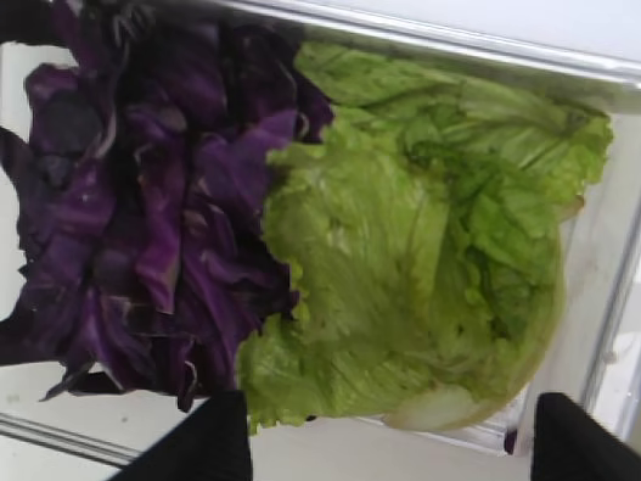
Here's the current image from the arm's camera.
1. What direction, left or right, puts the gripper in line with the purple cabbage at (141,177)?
Left.
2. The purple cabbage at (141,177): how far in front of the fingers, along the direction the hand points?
7.9 cm.
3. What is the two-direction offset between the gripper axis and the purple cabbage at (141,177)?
Left: 7.5 cm, up: 3.6 cm.
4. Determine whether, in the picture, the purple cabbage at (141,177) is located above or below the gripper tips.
Above.
